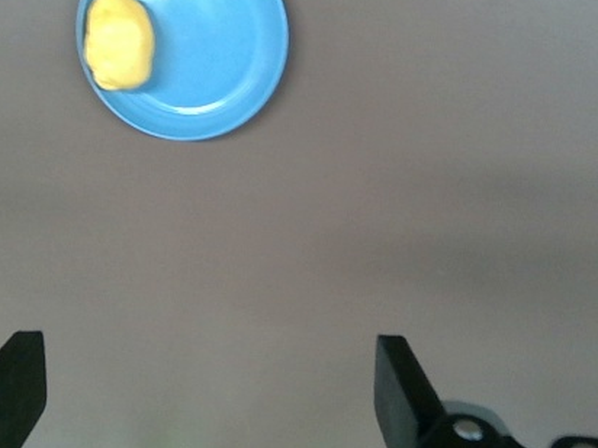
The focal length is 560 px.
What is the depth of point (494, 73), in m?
0.540
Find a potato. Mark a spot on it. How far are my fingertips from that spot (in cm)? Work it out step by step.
Where the fingertips would meet: at (216, 347), depth ≈ 16.4 cm
Potato: at (119, 44), depth ≈ 51.0 cm
Forward = object depth - fingertip depth = 51.0 - 16.4 = 34.6 cm
Right of the fingertips ≈ -11.0 cm
Down from the fingertips ≈ -14.9 cm
Distance = √(forward² + right² + down²) = √(34.6² + (-11.0)² + (-14.9)²) = 39.2 cm
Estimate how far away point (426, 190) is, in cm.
56.8
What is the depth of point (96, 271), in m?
0.611
